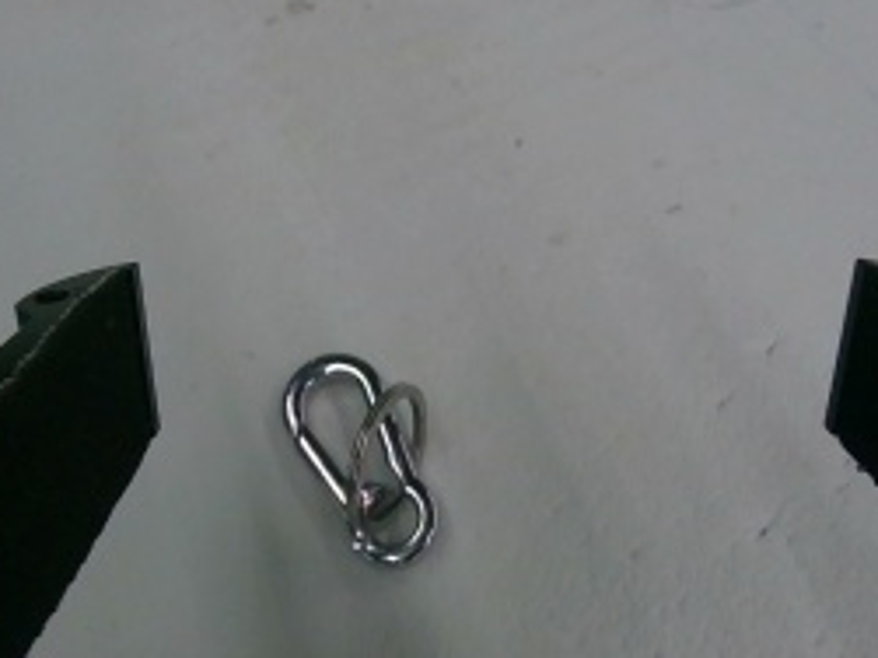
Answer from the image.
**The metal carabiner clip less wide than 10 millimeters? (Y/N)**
N

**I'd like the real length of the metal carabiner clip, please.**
46 millimeters

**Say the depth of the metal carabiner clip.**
157 millimeters

